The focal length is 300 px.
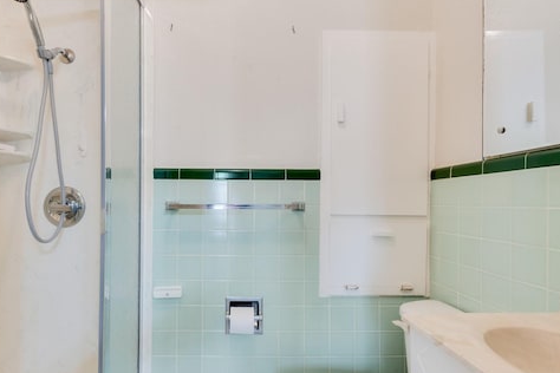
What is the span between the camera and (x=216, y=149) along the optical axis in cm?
134

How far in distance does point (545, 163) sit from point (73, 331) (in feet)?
5.83

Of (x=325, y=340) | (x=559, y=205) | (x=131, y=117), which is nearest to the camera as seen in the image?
(x=559, y=205)

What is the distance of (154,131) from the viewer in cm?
130

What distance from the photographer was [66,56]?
1.20 m

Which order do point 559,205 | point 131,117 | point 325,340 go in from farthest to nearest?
point 325,340 > point 131,117 > point 559,205

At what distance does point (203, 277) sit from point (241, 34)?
1.09 metres

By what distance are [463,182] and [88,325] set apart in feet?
5.40

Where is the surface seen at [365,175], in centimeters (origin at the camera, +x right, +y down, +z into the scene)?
(37, -4, 141)

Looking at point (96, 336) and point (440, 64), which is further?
point (440, 64)

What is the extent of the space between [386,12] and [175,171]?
1185mm

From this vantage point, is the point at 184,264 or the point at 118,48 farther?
the point at 184,264

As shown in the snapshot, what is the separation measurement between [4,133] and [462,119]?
1.80 meters

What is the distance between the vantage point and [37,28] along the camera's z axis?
1.06 metres

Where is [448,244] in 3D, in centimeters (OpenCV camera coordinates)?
(68, 25, 133)

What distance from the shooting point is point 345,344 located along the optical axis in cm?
136

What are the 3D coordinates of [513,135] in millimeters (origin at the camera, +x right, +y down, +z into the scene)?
(719, -155, 1056)

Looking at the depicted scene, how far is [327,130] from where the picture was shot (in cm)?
140

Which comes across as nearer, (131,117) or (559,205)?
(559,205)

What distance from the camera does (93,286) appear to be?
1.22m

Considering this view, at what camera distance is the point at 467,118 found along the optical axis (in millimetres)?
1286

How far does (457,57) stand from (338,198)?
2.41ft

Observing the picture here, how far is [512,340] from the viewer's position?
0.76m
